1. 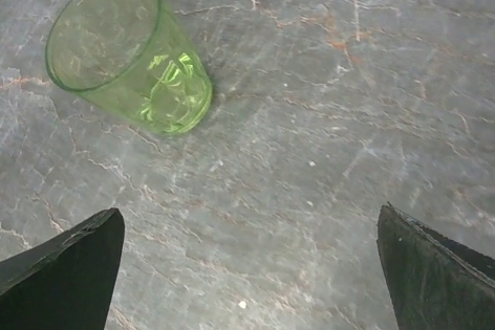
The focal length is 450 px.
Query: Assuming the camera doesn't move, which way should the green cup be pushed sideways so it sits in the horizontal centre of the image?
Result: right
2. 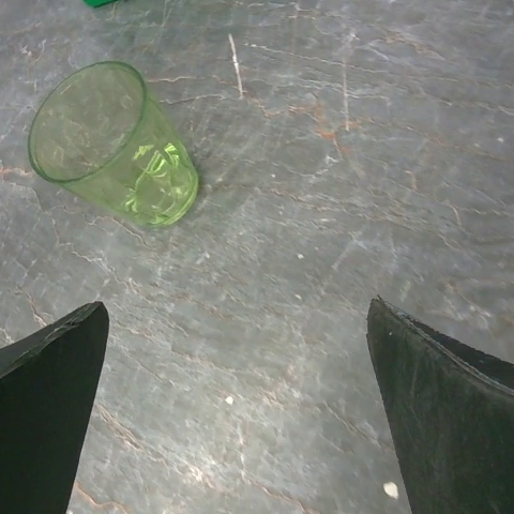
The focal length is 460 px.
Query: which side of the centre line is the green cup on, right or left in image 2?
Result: left
